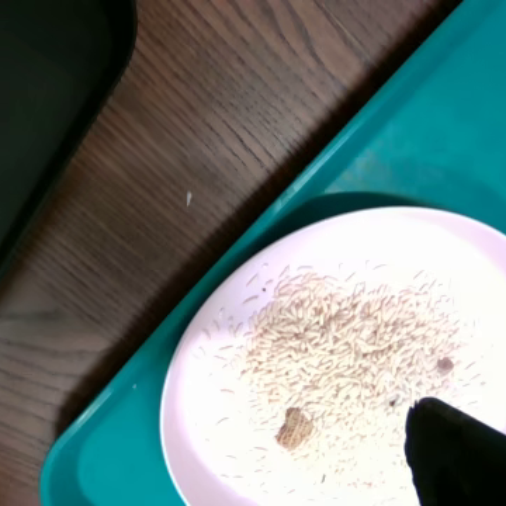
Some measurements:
Quick one: lateral offset from the jaws to the white plate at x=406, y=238 (meters)? Roughly is fine.
0.09 m to the right
